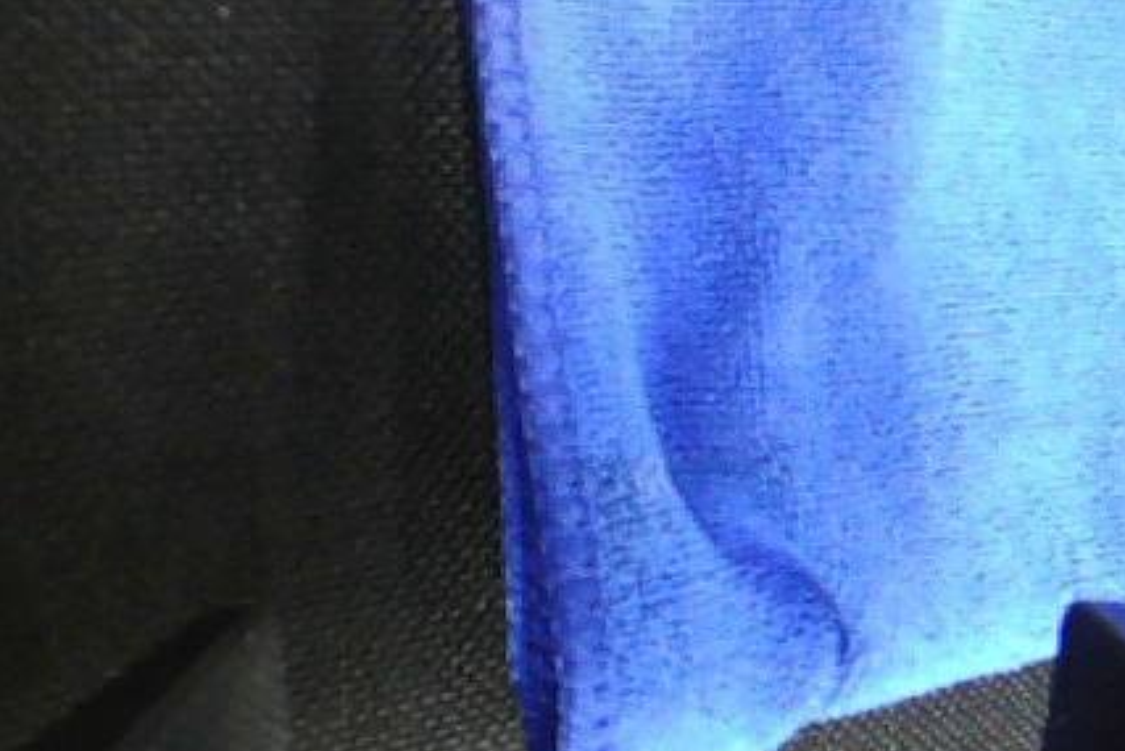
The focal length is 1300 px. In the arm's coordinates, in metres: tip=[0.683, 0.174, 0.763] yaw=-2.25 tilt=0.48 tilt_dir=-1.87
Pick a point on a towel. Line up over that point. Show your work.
Towel: pixel (1002, 164)
Where the gripper would land: (583, 622)
Offset right in the image ≈ 0.063 m
Offset up in the image ≈ 0.047 m
Image right, in the arm's axes = (cos(yaw), sin(yaw)) = (cos(-2.25), sin(-2.25)) = (-0.628, -0.778)
Image up, in the arm's axes = (-sin(yaw), cos(yaw)) = (0.778, -0.628)
Move = offset right × image right + offset up × image up = 0.063 × (-0.628, -0.778) + 0.047 × (0.778, -0.628) = (-0.003, -0.079) m
Goal = tip + move = (0.683, 0.174) + (-0.003, -0.079) = (0.680, 0.095) m
Distance to move = √((-0.003)² + (-0.079)²) = 0.079 m
Lined up before the move (within 0.02 m)? 0.079 ≥ 0.02, so no
